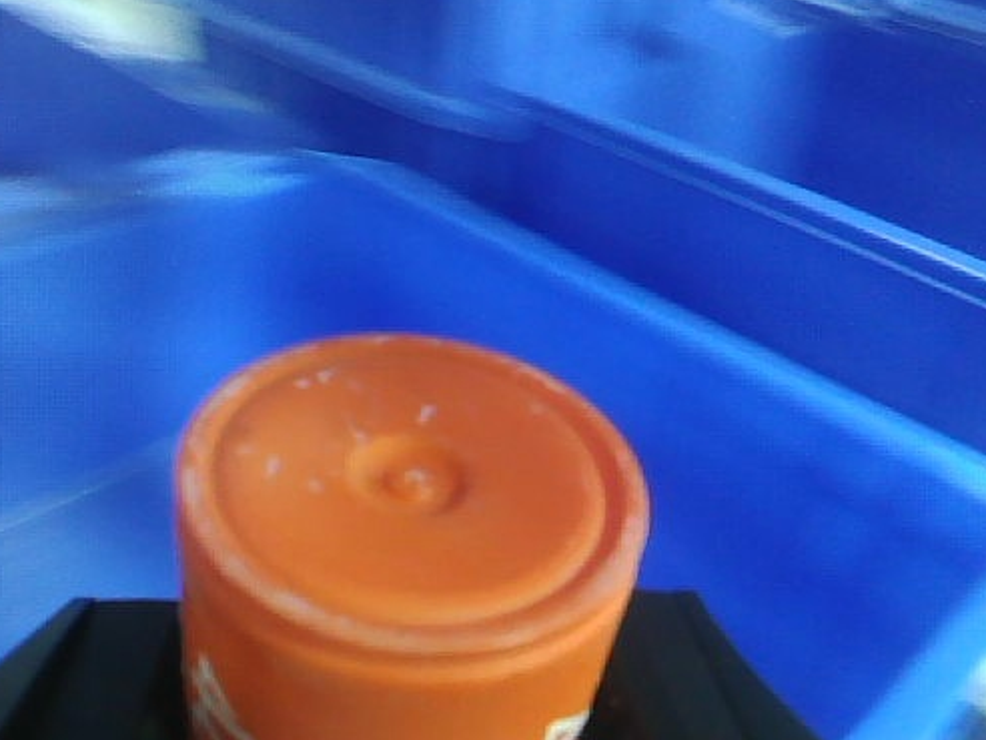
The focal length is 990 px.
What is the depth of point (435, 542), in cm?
8.3
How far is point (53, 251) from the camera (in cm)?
48.0
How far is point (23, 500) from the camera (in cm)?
52.5
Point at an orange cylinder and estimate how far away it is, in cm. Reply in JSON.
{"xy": [413, 516], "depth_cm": 8.5}
